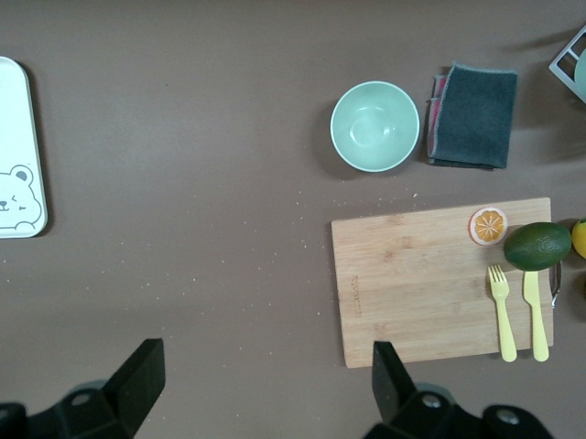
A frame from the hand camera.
Q1. From the camera, how far is the cutting board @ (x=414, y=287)? Reply in plain English.
A1. 21.3 inches.

Q2. Checking alignment with the cutting board: does the arm go left or right? Reply in plain English.
A2. I'd say right.

